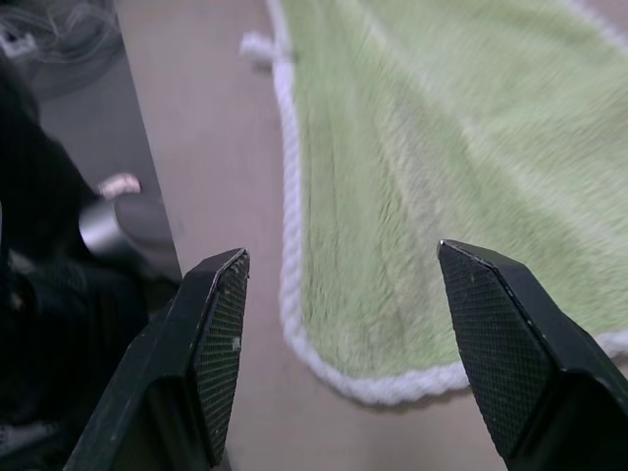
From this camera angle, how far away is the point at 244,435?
14.0cm

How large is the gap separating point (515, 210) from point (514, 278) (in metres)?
0.100

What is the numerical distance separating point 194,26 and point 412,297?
0.805 ft

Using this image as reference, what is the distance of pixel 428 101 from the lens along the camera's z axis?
19.6 centimetres

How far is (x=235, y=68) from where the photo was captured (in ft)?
0.801

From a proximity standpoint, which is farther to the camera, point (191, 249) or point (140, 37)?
point (140, 37)

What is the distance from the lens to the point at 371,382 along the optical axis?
0.141 metres

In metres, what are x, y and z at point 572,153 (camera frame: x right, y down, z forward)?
(0.113, -0.036, 0.166)

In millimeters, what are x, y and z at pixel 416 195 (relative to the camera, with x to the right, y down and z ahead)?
(48, -18, 173)

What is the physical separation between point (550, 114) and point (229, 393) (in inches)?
7.26

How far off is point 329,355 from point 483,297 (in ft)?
0.270

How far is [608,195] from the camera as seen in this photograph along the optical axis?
15.4 cm

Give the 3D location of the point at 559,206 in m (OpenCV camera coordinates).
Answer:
(0.102, -0.012, 0.156)

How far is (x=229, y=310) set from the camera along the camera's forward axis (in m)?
0.080

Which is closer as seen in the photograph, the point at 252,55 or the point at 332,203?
the point at 332,203

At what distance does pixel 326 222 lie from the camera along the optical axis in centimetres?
17.6

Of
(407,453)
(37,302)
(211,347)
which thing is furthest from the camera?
(37,302)

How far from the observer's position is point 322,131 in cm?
20.4

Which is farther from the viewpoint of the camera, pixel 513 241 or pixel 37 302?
pixel 37 302

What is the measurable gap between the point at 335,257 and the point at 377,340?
0.129ft

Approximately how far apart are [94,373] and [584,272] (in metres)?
0.288

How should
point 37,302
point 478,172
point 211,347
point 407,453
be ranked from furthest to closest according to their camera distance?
point 37,302 → point 478,172 → point 407,453 → point 211,347

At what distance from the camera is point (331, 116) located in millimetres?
207
